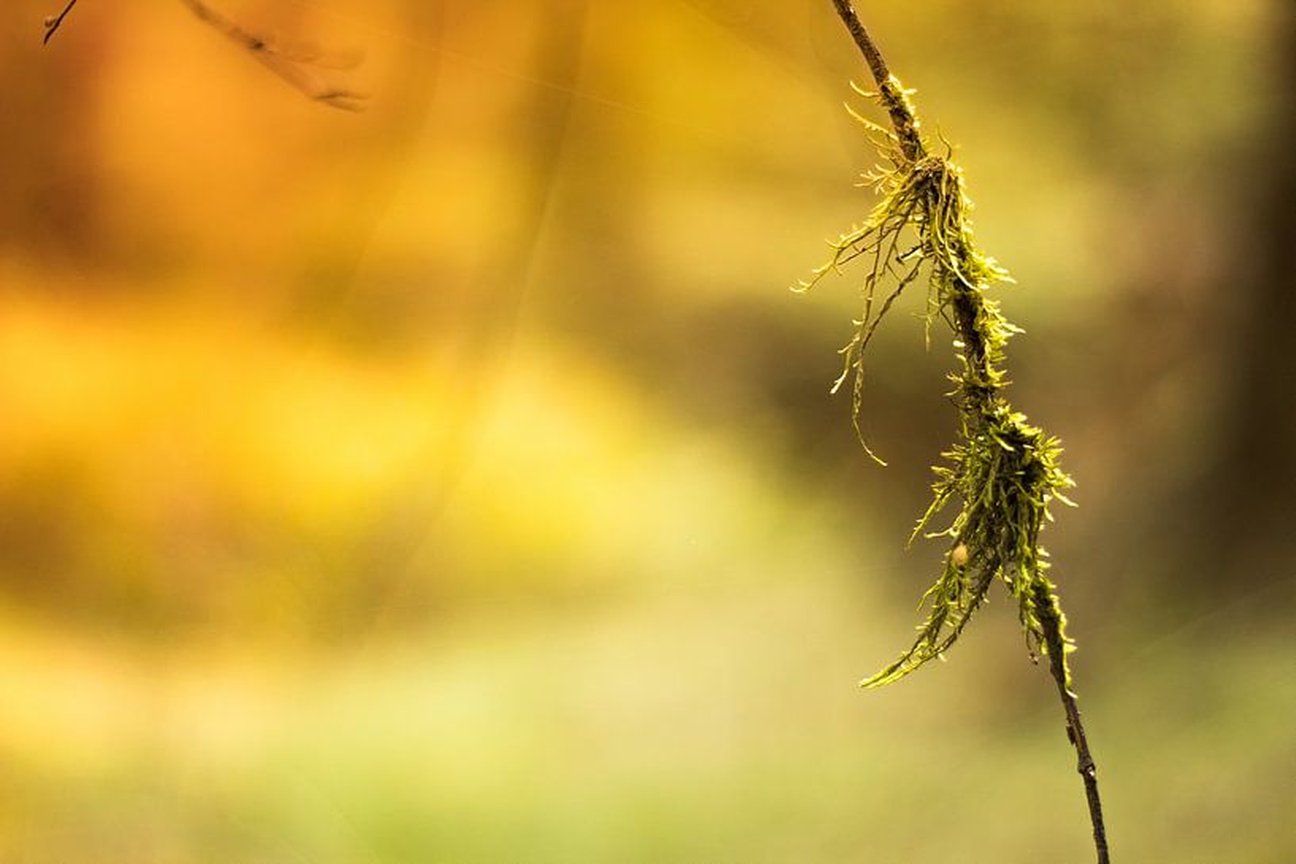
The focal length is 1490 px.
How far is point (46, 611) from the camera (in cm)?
33.7
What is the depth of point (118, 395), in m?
0.338
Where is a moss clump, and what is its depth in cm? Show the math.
Pixel: (987, 420)
Opposite edges: (887, 83), (1068, 677)
Span in pixels = √((1068 − 887)² + (677 − 83)²) = 621 px
Real span ≈ 10.5 cm
Depth = focal length × real span ÷ span in pixels = 1490 × 10.5 ÷ 621 = 25.2 cm
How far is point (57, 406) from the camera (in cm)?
33.8
